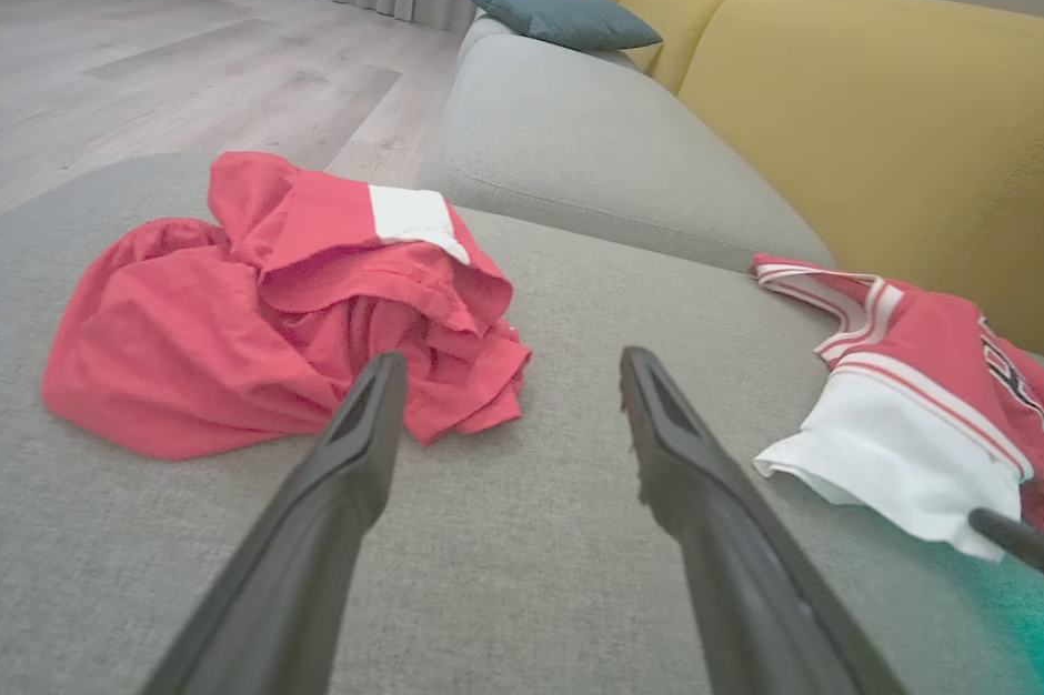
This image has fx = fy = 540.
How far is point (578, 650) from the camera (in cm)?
18.2
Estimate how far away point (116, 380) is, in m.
0.19
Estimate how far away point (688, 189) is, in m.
0.70
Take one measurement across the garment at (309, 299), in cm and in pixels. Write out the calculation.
Actual size ≈ 19.5 cm
Endpoints: (64, 314), (511, 287)
Size in pixels = √((511 − 64)² + (314 − 287)²) = 448 px
